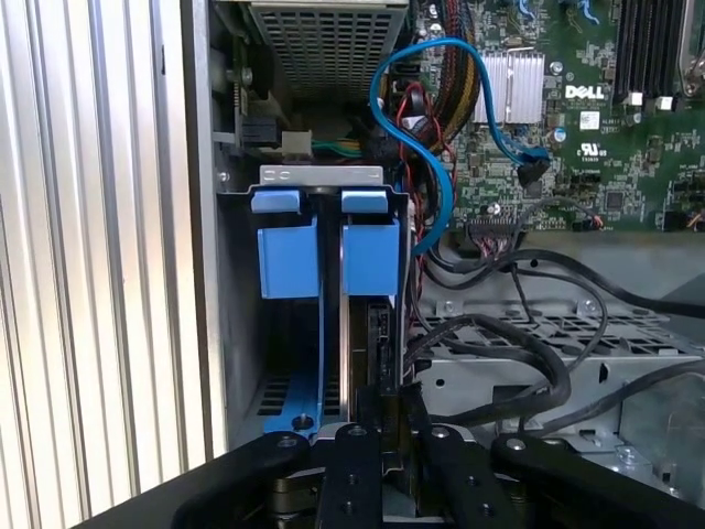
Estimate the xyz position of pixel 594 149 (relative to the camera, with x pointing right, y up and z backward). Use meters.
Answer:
(0.164, 0.082, -0.292)

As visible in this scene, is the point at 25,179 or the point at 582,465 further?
the point at 25,179

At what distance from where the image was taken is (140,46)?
0.947 ft

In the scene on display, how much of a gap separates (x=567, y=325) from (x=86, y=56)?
36.8 cm

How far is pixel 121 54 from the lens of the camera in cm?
28.8

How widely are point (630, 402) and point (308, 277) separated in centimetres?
19.0

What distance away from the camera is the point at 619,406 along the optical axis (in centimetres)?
23.5

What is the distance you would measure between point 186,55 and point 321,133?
150 millimetres

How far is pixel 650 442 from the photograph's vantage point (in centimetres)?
21.4

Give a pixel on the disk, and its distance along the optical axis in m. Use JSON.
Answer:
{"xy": [370, 252], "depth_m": 0.161}

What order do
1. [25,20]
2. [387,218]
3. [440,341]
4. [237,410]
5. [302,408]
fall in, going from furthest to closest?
[25,20] > [440,341] > [302,408] > [237,410] > [387,218]

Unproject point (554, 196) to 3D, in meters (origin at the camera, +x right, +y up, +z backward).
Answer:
(0.137, 0.050, -0.292)

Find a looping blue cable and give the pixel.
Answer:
[446,200]

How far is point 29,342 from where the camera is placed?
1.023ft

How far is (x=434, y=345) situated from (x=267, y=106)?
153 mm

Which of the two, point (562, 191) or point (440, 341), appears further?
point (562, 191)

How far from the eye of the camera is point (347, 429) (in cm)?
11.0

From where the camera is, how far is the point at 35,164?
29.4cm

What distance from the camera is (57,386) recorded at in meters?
0.32
